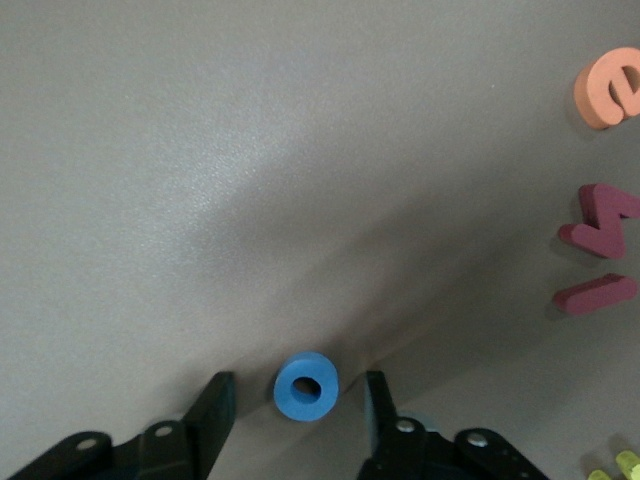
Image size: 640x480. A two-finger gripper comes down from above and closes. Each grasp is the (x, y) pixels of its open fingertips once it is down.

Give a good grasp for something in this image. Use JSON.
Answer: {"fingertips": [[247, 384], [365, 385]]}

